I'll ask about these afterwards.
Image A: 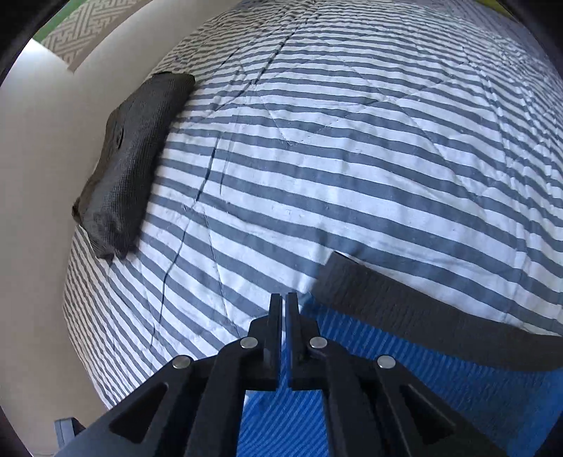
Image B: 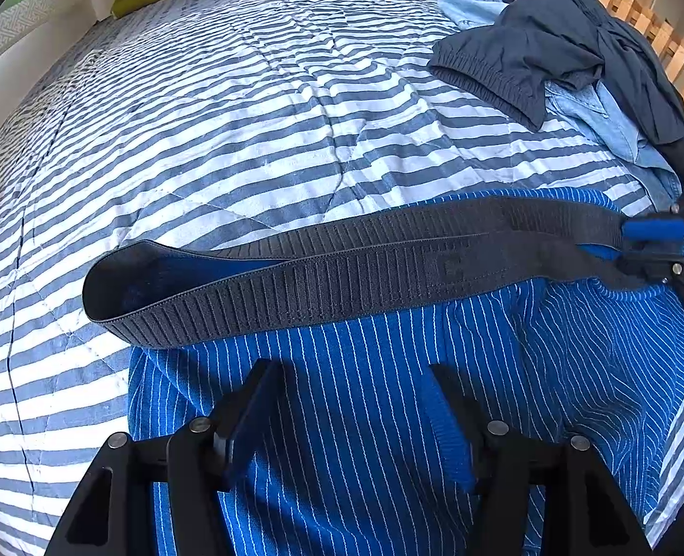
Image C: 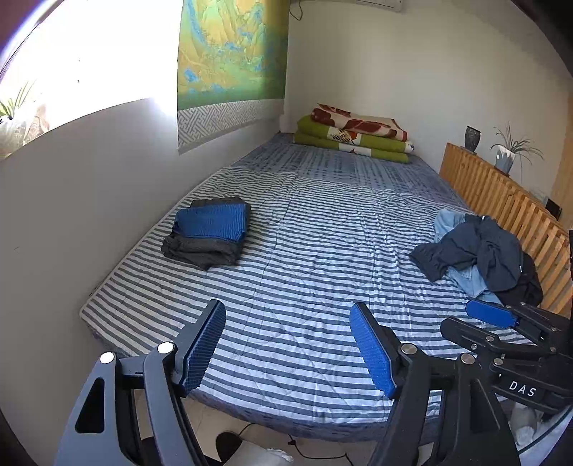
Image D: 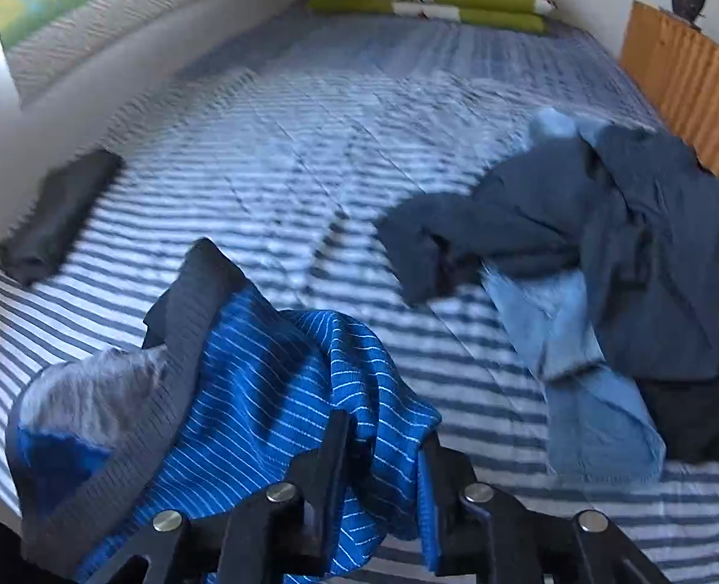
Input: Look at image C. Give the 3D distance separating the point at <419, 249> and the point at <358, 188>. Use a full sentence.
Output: The distance of the point at <419, 249> from the point at <358, 188> is about 0.473 metres.
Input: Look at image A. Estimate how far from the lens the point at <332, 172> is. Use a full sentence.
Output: Along the camera's viewing axis, the point at <332, 172> is 0.144 metres out.
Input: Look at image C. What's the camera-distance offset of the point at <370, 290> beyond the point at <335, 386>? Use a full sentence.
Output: With the point at <335, 386> set to zero depth, the point at <370, 290> sits at 0.171 metres.
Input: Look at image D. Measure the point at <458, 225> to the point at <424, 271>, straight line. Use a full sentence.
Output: The Euclidean distance from the point at <458, 225> to the point at <424, 271> measures 0.054 metres.
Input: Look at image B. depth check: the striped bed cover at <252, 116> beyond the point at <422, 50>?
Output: nope
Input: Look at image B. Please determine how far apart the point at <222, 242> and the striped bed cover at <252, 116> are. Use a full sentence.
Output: The point at <222, 242> and the striped bed cover at <252, 116> sit about 0.102 metres from each other.
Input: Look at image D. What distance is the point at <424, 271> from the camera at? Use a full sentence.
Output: The distance between the lens and the point at <424, 271> is 0.341 metres.
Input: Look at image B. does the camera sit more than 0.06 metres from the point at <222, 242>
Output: yep
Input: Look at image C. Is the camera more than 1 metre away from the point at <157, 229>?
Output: nope
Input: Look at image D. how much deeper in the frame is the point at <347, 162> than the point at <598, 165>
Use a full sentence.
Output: Measured from the camera, the point at <347, 162> sits behind the point at <598, 165> by 0.218 metres.
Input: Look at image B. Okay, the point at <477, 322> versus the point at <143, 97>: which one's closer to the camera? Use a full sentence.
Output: Of the point at <477, 322> and the point at <143, 97>, the shallower in depth is the point at <477, 322>.
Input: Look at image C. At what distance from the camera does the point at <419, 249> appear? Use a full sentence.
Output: The z-distance from the camera to the point at <419, 249> is 0.560 metres.
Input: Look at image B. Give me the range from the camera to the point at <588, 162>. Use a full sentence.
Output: Seen from the camera, the point at <588, 162> lies at a depth of 0.190 metres.
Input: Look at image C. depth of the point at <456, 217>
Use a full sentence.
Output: Looking through the camera, the point at <456, 217> is about 0.666 metres away.
